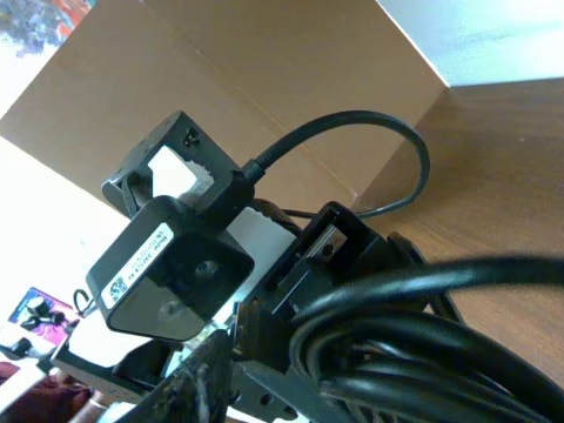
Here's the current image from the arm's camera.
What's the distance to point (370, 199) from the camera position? Looks like 101.3 centimetres.
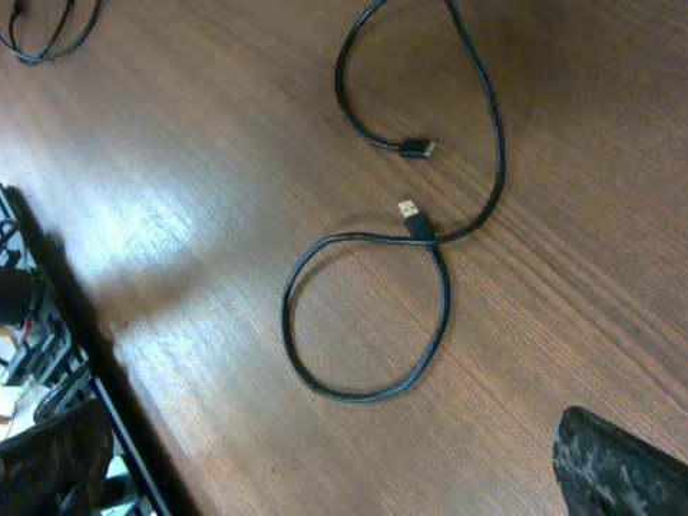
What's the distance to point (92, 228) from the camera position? Looks like 52.0 centimetres.
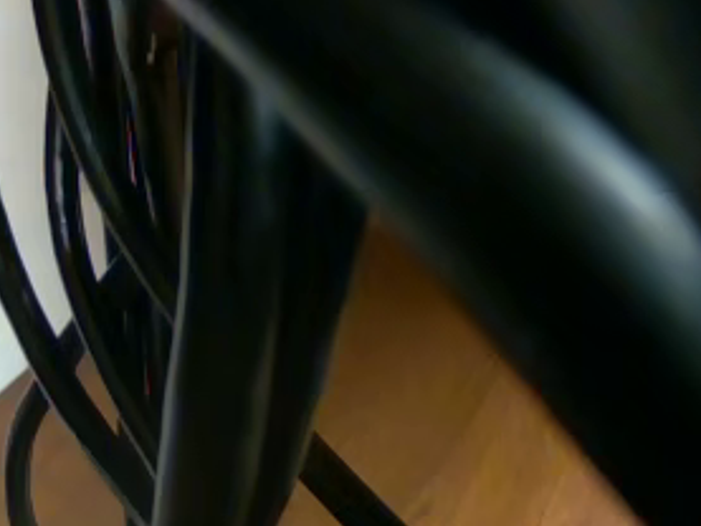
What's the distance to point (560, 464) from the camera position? Looks like 65.3 centimetres.
